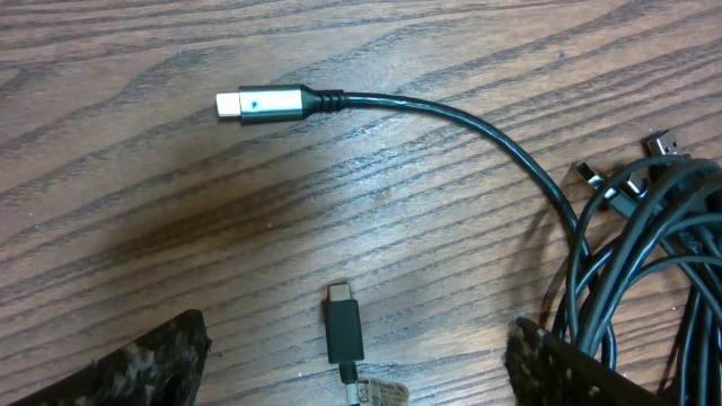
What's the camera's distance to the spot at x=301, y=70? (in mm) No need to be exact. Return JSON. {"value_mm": 132}
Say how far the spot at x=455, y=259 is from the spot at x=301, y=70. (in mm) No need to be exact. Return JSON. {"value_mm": 93}
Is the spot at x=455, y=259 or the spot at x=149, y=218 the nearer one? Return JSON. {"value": "spot at x=149, y=218"}
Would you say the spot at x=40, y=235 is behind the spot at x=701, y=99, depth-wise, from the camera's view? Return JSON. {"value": false}
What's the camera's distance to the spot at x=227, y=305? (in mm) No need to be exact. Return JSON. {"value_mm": 134}
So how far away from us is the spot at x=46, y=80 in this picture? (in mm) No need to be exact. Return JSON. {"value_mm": 119}
